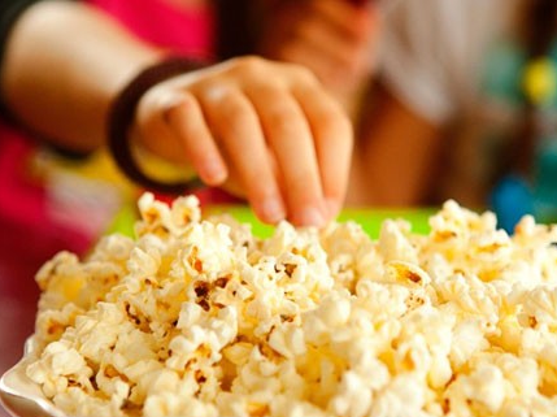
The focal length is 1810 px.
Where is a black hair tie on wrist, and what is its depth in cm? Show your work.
Pixel: (127, 116)
Endpoints: (138, 183), (153, 64)
Size in the image = sqrt((153 - 138)^2 + (183 - 64)^2) = 120 px
Actual size: about 5.6 cm
Depth = focal length * actual size / size in the image = 1810 * 5.6 / 120 = 84.5 cm
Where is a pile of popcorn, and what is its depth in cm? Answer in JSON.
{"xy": [356, 329], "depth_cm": 54.2}
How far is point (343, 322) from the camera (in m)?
0.55
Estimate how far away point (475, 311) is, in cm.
57.6
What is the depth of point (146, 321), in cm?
58.7
